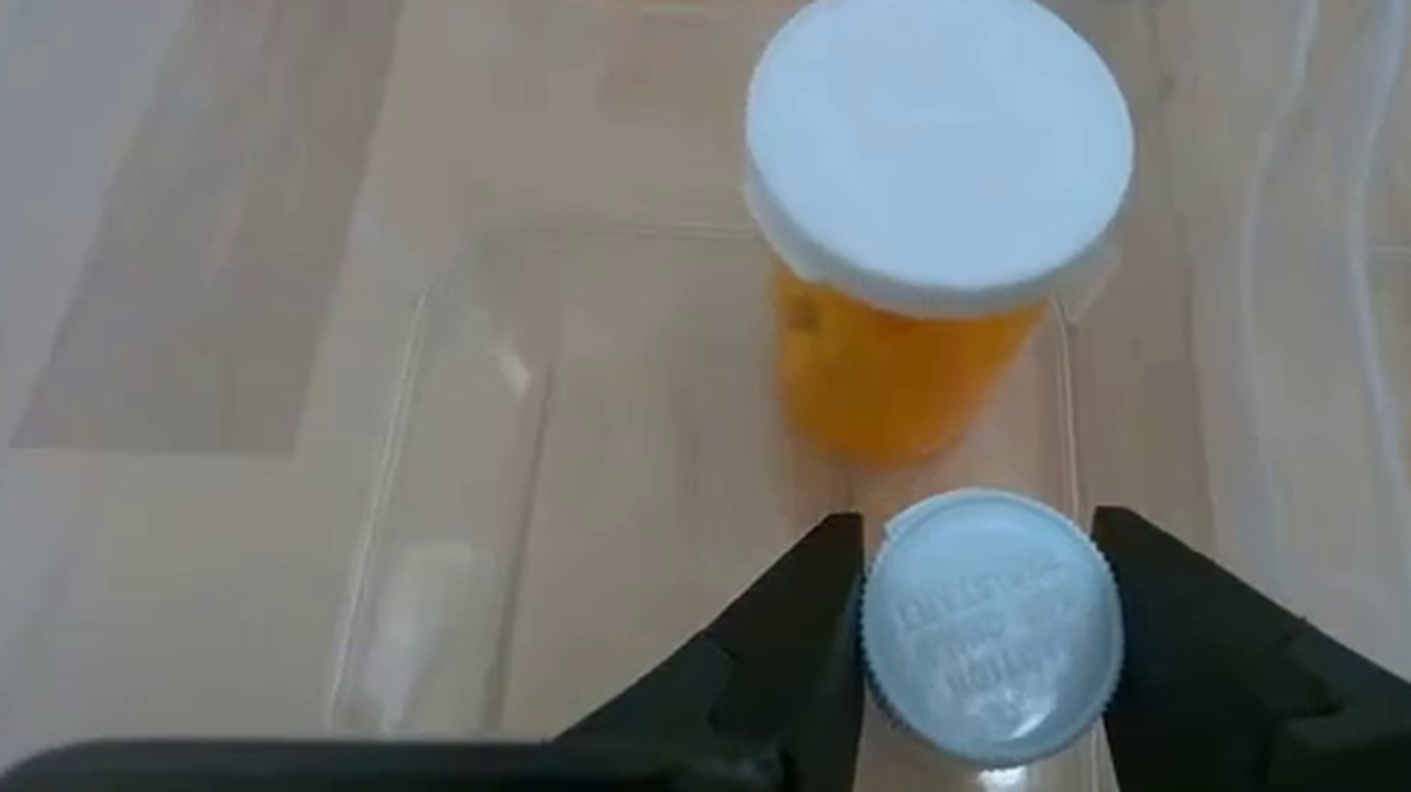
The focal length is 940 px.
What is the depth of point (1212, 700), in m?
0.06
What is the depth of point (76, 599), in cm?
14.8
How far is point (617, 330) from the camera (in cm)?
17.1
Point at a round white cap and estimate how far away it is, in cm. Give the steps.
Position in the image: (935, 102)
Edge pixels: (750, 145), (1131, 145)
Size in pixels = 1131 - 750 = 381 px
Actual size ≈ 4.4 cm
Distance from the camera = focal length × actual size / size in pixels = 940 × 4.4 / 381 = 10.9 cm
